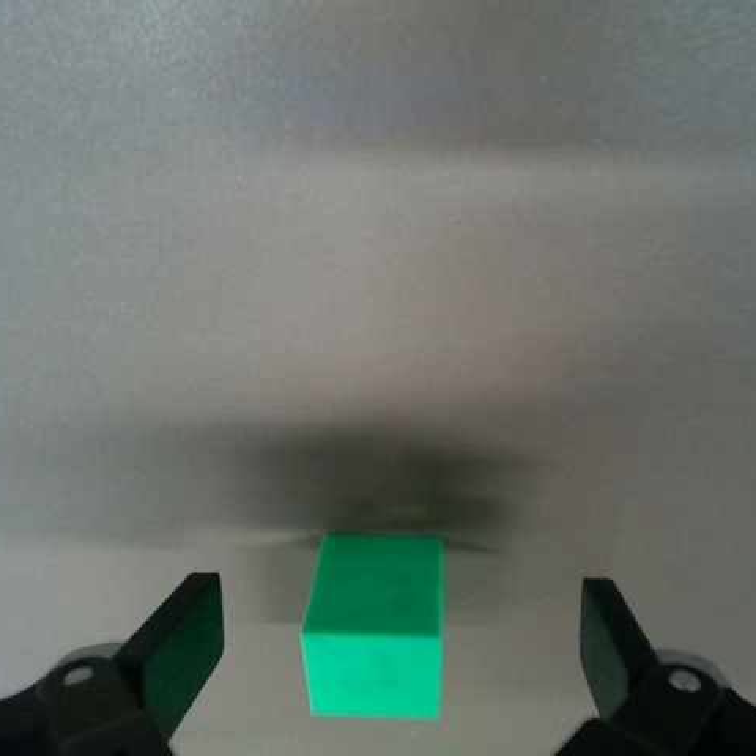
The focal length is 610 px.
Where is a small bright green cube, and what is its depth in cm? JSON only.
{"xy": [370, 637], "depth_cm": 14.6}
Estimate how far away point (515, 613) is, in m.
0.195
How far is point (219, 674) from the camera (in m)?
0.214
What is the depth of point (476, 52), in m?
0.116
